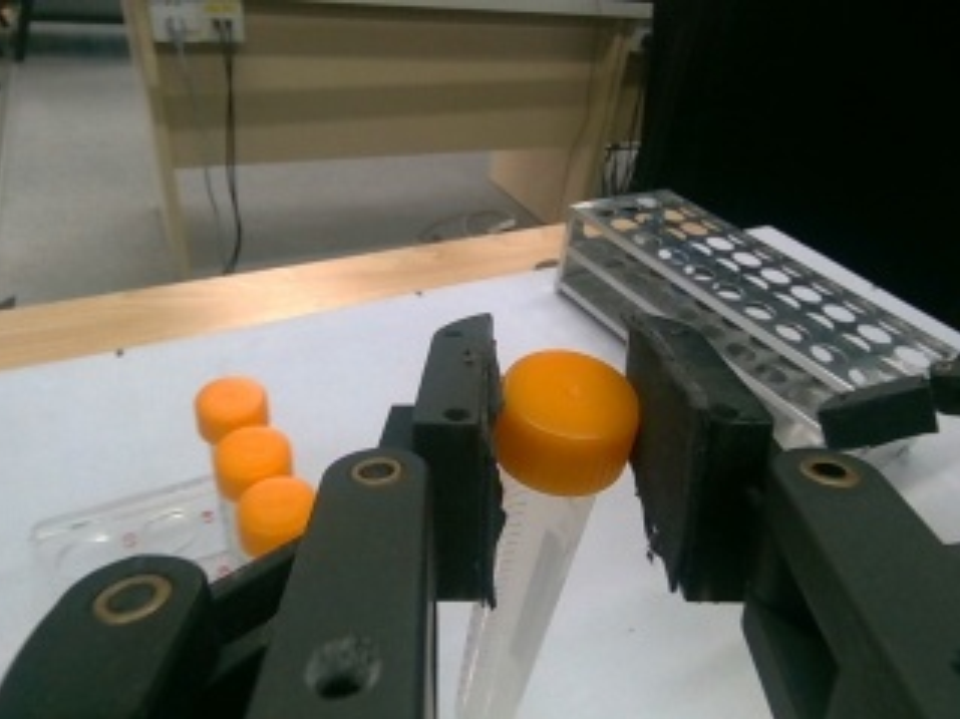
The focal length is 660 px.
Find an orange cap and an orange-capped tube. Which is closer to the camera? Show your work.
Orange cap: at (561, 440), depth ~ 8.9 cm
Orange-capped tube: at (230, 401), depth ~ 19.5 cm
Depths: 8.9 < 19.5
Closer: orange cap
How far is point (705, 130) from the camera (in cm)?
145.7
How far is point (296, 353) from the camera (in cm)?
41.0
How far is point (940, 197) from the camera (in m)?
1.018
